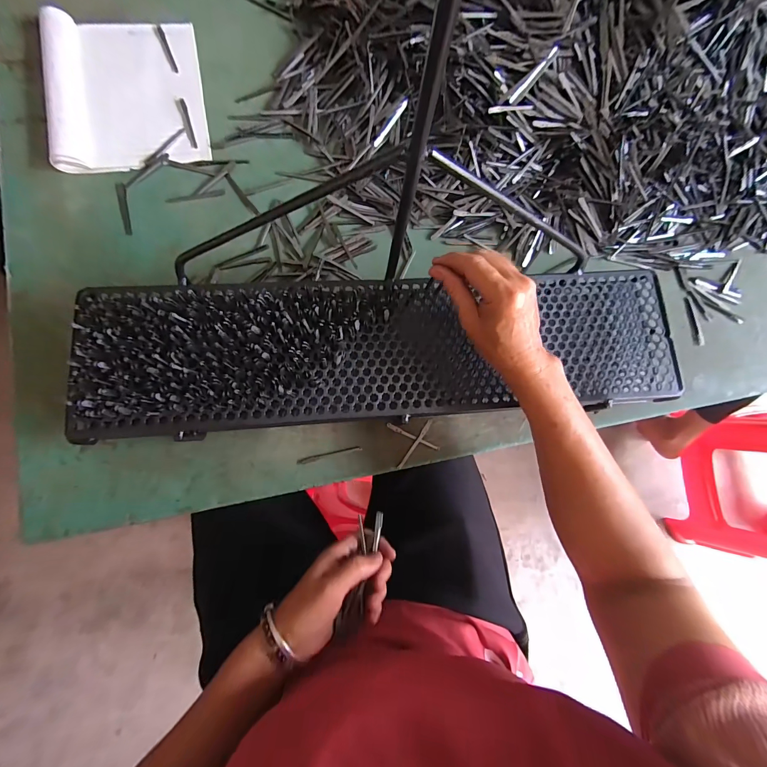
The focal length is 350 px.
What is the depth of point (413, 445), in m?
0.397
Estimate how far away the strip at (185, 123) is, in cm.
43.2
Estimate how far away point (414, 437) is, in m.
0.399
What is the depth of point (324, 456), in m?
0.390
